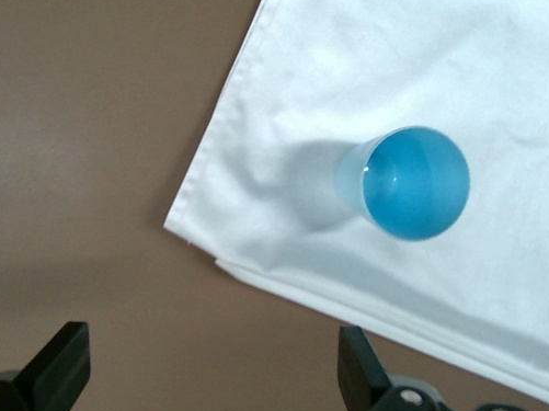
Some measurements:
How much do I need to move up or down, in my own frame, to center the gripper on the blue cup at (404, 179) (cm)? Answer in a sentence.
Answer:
Viewed through the wrist-mounted camera, the blue cup at (404, 179) is displaced vertically from the gripper's boresight by 5.0 centimetres up.
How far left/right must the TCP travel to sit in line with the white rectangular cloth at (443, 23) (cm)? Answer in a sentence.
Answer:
Lining my fingers up with the white rectangular cloth at (443, 23) takes a sideways move of 18.1 centimetres right.
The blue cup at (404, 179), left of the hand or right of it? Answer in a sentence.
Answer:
With respect to the fingers, the blue cup at (404, 179) is located on the right.
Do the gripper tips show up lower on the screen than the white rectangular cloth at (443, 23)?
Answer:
Yes.
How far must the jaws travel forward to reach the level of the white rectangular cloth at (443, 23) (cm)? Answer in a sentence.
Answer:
Ignoring sideways offset, the white rectangular cloth at (443, 23) is ahead of the fingertips along the gripper's axis by 20.9 centimetres.
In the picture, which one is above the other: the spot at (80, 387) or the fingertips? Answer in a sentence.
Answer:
The fingertips appear above the spot at (80, 387) in the picture.
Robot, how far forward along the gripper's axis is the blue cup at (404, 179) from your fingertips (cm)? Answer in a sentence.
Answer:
For the fingertips to be even with the blue cup at (404, 179), the arm must advance 18.6 centimetres.
